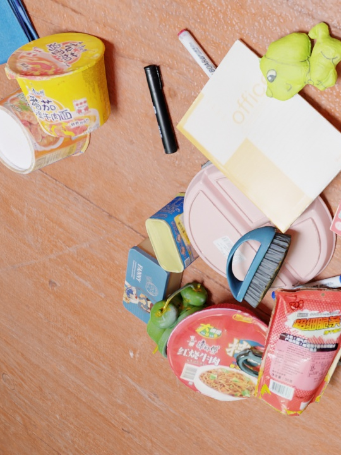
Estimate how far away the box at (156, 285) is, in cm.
104.1
